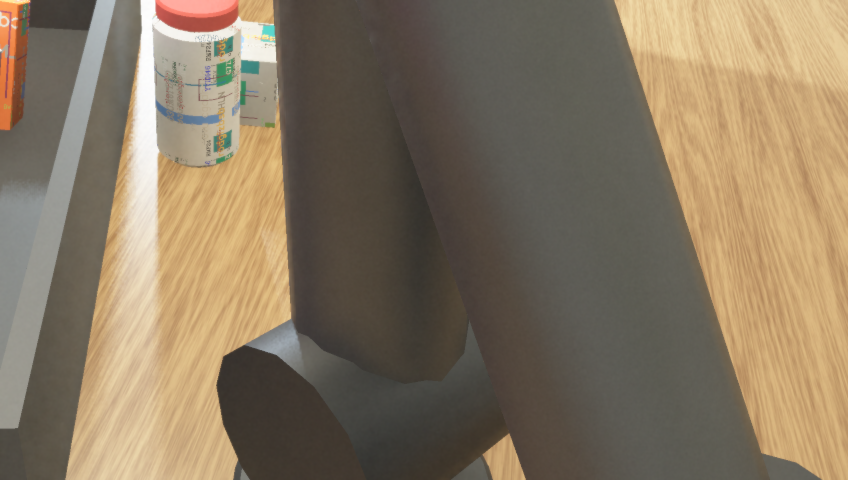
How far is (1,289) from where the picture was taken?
64.0 centimetres

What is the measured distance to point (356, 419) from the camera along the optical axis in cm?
40.5

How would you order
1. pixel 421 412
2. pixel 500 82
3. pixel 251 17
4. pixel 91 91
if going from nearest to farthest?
pixel 500 82, pixel 421 412, pixel 91 91, pixel 251 17

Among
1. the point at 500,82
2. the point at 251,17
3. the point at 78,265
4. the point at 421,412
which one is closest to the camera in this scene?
the point at 500,82

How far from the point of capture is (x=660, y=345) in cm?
30.7

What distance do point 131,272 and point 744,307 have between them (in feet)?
1.466

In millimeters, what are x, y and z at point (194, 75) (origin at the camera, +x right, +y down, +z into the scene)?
(-169, -121, 723)

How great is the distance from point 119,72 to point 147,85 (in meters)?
0.108

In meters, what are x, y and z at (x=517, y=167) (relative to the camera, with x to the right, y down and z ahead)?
(0.029, -0.022, 0.300)

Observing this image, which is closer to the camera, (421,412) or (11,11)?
(421,412)

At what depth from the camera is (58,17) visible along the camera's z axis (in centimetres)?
91.2

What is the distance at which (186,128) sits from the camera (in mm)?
751

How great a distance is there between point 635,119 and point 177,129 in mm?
514

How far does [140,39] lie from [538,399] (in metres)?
0.724

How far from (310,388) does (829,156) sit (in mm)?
696

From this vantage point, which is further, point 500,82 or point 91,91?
point 91,91

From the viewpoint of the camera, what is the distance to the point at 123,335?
0.627 metres

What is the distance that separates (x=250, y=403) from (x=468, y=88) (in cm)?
21.5

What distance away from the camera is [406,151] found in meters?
0.363

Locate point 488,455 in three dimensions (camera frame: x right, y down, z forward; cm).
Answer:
(3.9, 13.0, 59.0)

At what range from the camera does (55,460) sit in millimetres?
504

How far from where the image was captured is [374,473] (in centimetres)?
40.6
